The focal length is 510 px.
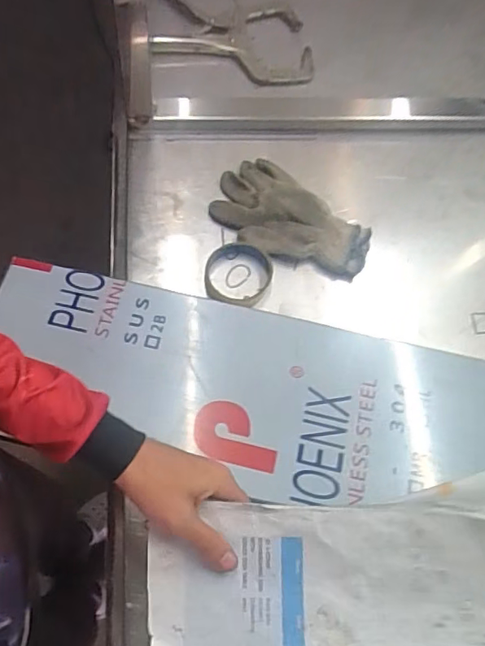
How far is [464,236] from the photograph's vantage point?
2.354 feet

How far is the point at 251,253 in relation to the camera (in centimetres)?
65.4

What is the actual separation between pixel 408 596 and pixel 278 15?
0.824 m

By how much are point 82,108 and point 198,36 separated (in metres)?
1.161

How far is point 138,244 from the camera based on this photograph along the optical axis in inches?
25.60

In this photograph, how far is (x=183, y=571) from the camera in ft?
1.301

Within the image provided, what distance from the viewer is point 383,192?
0.735m

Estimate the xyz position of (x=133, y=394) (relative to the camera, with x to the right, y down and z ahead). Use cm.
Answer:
(-12.1, 8.0, 54.7)

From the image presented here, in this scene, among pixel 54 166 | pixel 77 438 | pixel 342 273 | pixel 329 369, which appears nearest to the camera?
pixel 77 438

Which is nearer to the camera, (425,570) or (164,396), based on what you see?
(425,570)

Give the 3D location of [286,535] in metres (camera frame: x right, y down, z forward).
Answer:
(0.035, 0.173, 0.403)

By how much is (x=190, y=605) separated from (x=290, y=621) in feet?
0.265

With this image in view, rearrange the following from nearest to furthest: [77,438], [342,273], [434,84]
[77,438] < [342,273] < [434,84]

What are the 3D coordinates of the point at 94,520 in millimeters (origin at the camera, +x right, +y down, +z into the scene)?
(-367, 492, 1191)

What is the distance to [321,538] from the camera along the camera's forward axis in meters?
0.402

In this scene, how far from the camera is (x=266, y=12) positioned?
855mm

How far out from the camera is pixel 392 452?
548 millimetres

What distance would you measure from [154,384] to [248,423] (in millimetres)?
112

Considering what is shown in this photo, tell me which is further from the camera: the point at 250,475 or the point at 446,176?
the point at 446,176

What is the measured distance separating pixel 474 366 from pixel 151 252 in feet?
1.324

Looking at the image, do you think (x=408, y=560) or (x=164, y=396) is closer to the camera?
(x=408, y=560)

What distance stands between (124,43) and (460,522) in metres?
0.909

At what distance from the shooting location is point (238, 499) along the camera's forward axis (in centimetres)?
40.8
